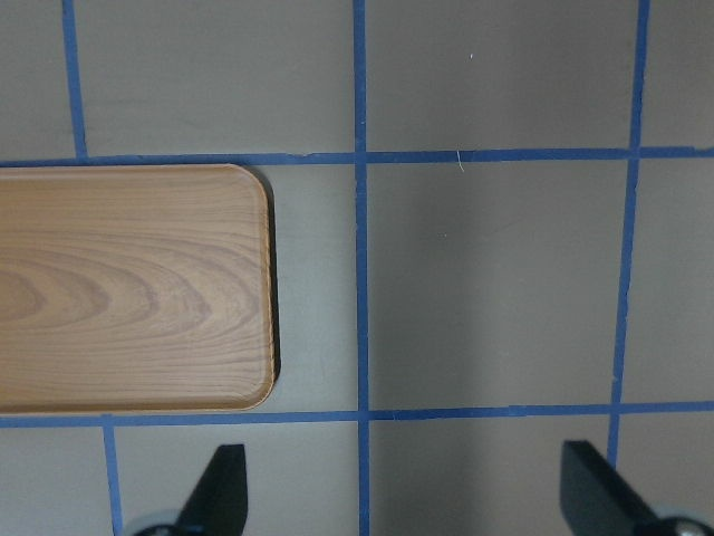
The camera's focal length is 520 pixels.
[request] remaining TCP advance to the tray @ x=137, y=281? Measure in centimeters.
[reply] 30.9
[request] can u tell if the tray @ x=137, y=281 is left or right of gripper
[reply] left
